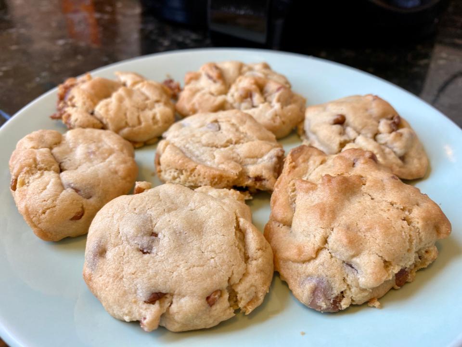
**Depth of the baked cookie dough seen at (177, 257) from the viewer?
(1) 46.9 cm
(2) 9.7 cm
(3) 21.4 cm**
3

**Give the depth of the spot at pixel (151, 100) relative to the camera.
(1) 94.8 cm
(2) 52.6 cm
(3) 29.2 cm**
3

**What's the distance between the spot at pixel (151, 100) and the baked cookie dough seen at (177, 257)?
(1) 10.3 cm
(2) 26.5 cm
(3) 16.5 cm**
1

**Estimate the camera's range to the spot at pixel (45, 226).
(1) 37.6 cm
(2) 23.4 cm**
2

